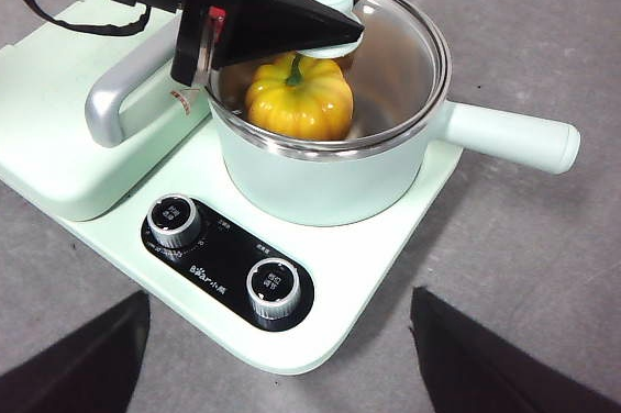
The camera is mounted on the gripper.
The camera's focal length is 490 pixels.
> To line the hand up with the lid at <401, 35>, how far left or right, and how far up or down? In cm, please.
Right: 8.3cm and up: 4.6cm
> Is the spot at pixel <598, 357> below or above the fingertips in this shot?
Below
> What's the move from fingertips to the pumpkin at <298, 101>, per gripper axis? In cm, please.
Right: 1.4cm, up: 0.3cm and forward: 24.1cm
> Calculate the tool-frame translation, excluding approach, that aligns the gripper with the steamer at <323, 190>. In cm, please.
Right: 2.8cm and down: 4.2cm
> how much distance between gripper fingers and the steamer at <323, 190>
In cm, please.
19.0cm
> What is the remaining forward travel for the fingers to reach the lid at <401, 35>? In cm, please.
24.6cm
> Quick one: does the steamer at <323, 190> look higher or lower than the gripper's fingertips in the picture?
Higher
